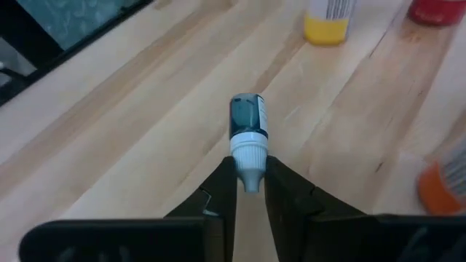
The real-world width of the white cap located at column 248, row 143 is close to 0.012 m.
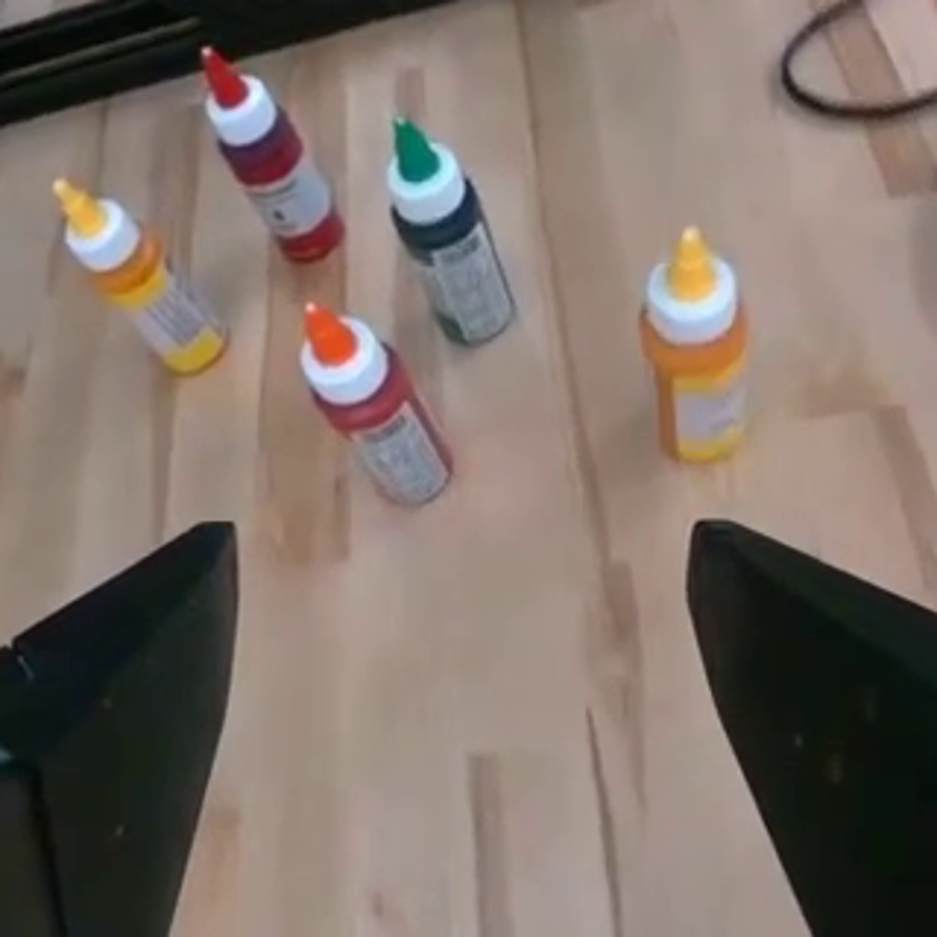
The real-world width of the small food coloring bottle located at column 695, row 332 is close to 0.032 m.
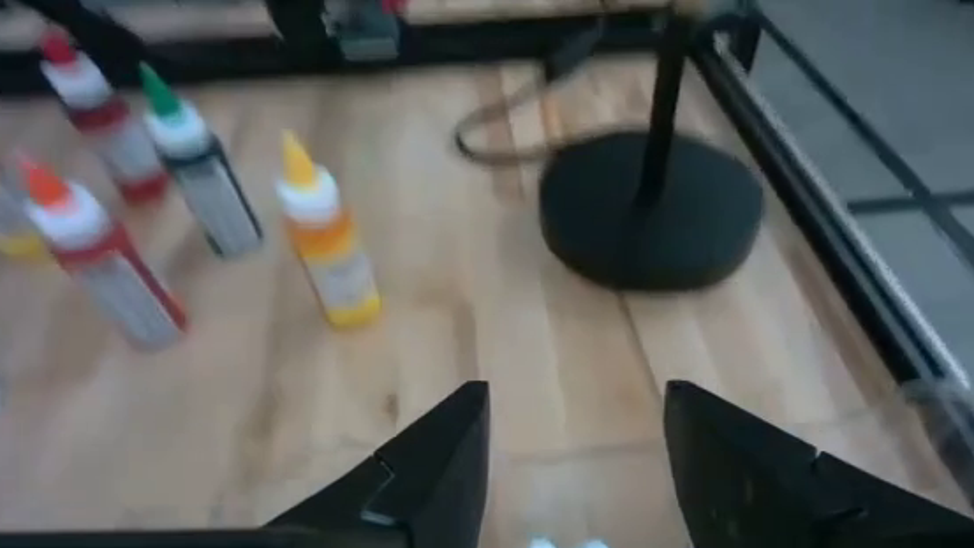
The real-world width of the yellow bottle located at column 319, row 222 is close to 0.031 m.
